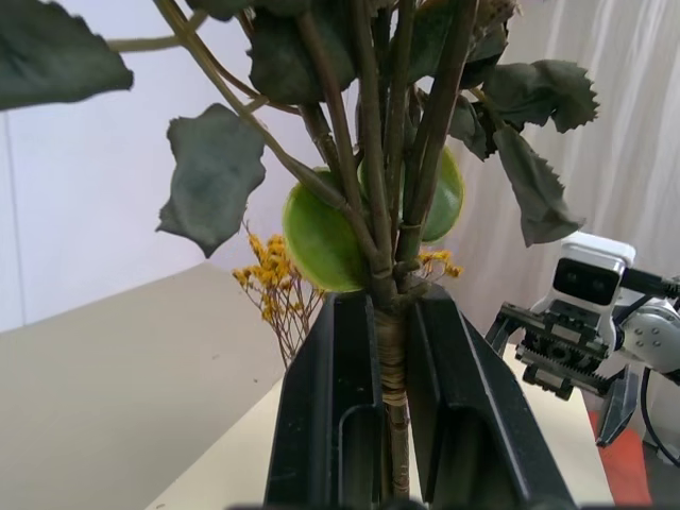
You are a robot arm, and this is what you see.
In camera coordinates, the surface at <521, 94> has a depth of 12.3 cm.
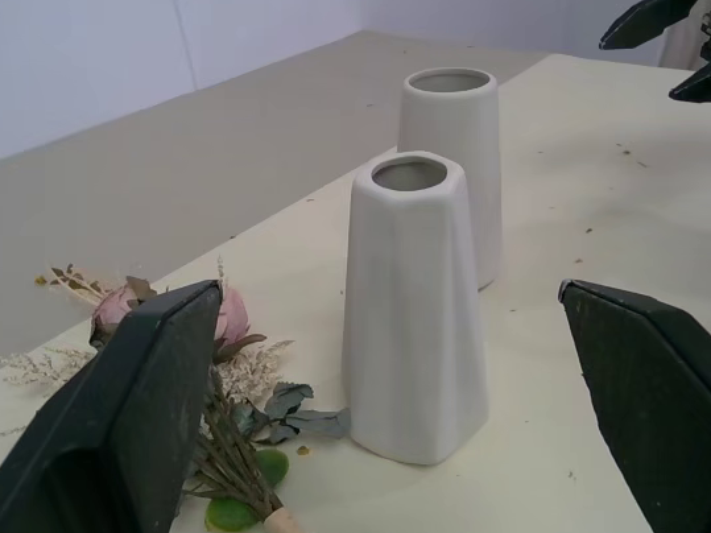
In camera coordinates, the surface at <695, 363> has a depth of 6.9 cm.
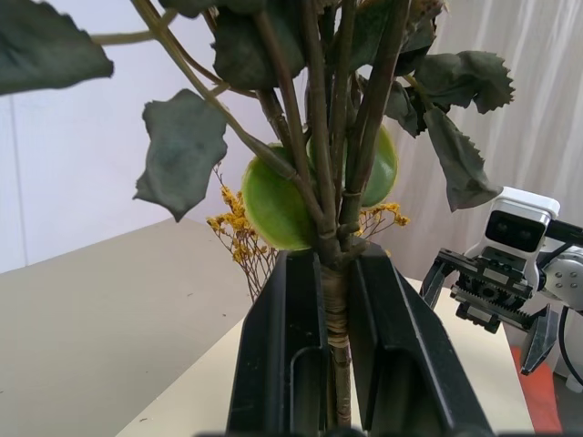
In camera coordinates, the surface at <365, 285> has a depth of 7.4 cm.
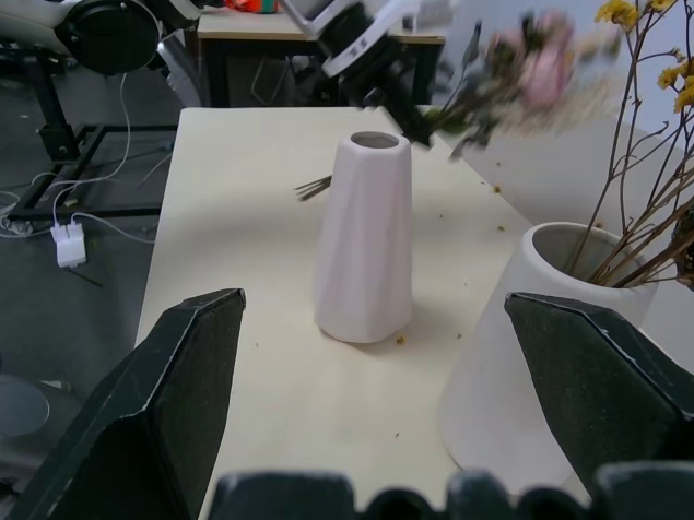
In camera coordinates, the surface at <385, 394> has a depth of 28.4 cm.
